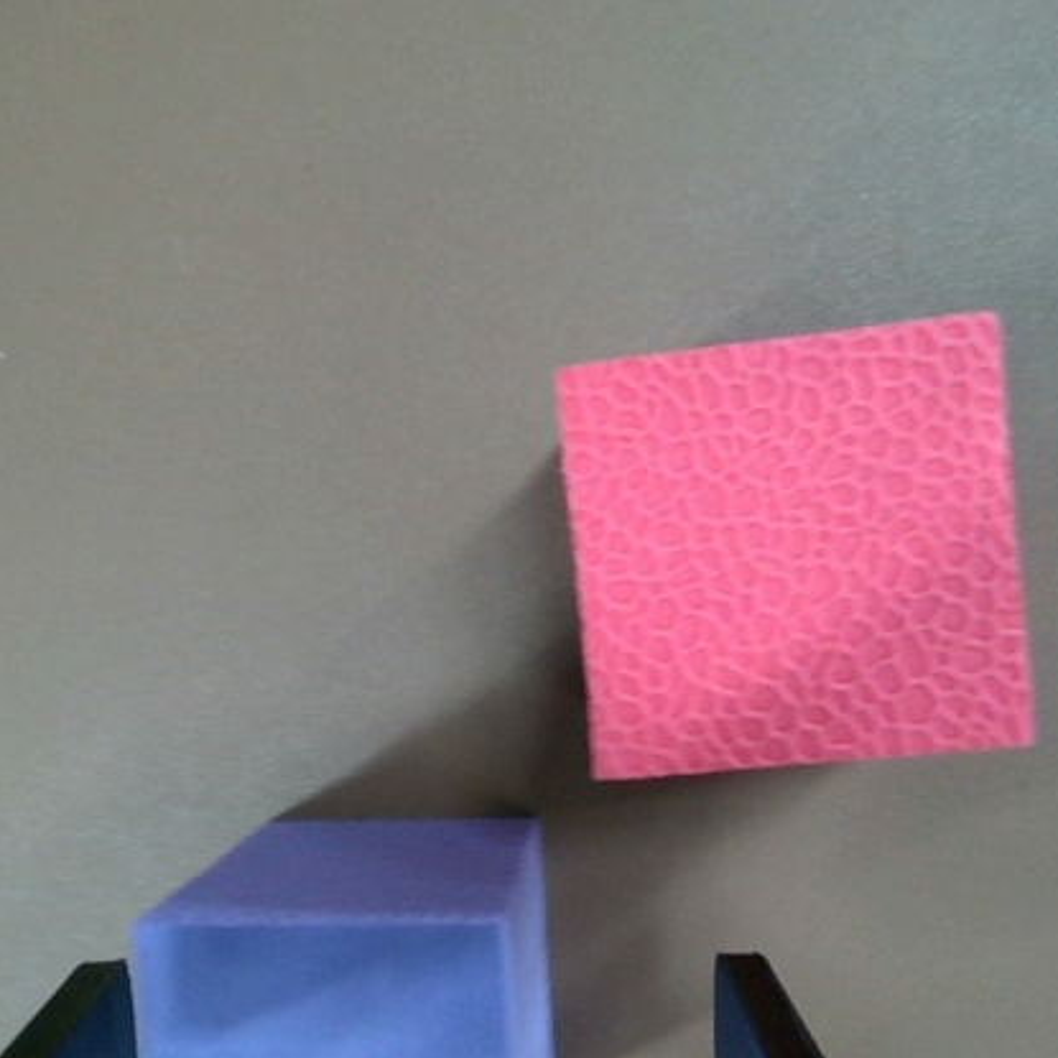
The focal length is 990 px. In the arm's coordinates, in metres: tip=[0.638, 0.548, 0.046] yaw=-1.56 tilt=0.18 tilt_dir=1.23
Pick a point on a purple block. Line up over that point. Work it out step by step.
Purple block: pixel (345, 1008)
Spot straight below the gripper: (425, 975)
Error right in the picture ≈ -0.008 m
Error up in the picture ≈ 0.002 m
Picture right, in the arm's axes = (cos(yaw), sin(yaw)) = (cos(-1.56), sin(-1.56)) = (0.011, -1.000)
Picture up, in the arm's axes = (-sin(yaw), cos(yaw)) = (1.000, 0.011)
Move = error right × picture right + error up × picture up = -0.008 × (0.011, -1.000) + 0.002 × (1.000, 0.011) = (0.002, 0.008) m
New position = tip + move = (0.638, 0.548) + (0.002, 0.008) = (0.640, 0.556) m
Distance to move = √(0.002² + 0.008²) = 0.008 m
Lined up before moving (within 0.02 m)? 0.008 < 0.02, so yes
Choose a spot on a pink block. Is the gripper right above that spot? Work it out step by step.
Pink block: pixel (799, 579)
Spot straight below the gripper: (425, 975)
Error right in the picture ≈ 0.059 m
Error up in the picture ≈ 0.065 m
Picture right, in the arm's axes = (cos(yaw), sin(yaw)) = (cos(-1.56), sin(-1.56)) = (0.011, -1.000)
Picture up, in the arm's axes = (-sin(yaw), cos(yaw)) = (1.000, 0.011)
Move = error right × picture right + error up × picture up = 0.059 × (0.011, -1.000) + 0.065 × (1.000, 0.011) = (0.066, -0.058) m
New position = tip + move = (0.638, 0.548) + (0.066, -0.058) = (0.704, 0.490) m
Distance to move = √(0.066² + (-0.058)²) = 0.088 m
Lined up (within 0.02 m)? 0.088 ≥ 0.02, so no
